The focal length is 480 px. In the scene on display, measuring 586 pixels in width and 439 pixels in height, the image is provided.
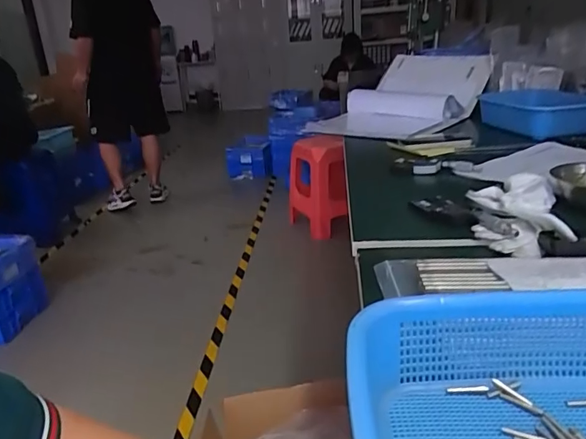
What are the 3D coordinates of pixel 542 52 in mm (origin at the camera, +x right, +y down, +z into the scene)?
(746, -501, 1454)

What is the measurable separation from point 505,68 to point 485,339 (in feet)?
3.891

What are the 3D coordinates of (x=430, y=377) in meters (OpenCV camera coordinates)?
(0.106, 0.122, 0.378)

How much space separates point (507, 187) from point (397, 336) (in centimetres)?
42.3

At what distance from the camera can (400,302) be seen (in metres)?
0.364

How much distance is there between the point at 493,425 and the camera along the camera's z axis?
0.340 m

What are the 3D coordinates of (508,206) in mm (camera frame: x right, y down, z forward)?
(287, -17, 647)

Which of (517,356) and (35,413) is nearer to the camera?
(35,413)

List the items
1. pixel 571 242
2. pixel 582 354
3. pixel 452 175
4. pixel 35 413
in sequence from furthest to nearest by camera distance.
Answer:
pixel 452 175
pixel 571 242
pixel 582 354
pixel 35 413

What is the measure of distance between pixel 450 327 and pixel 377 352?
0.193 ft

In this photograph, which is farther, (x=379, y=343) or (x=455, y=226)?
(x=455, y=226)

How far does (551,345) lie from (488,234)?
0.253m

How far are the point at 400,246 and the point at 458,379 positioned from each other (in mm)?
259

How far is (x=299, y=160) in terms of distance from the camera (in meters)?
2.582

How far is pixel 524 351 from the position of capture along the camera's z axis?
1.219 ft

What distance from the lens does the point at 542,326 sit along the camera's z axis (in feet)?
1.187

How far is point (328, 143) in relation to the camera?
2295 millimetres

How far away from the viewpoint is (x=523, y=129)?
119.8cm

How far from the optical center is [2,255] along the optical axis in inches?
75.37

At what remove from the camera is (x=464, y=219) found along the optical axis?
0.647 meters

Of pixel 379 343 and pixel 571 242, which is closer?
pixel 379 343

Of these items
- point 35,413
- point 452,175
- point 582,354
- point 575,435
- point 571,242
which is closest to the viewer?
point 35,413

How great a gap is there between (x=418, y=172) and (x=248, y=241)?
185.0 cm
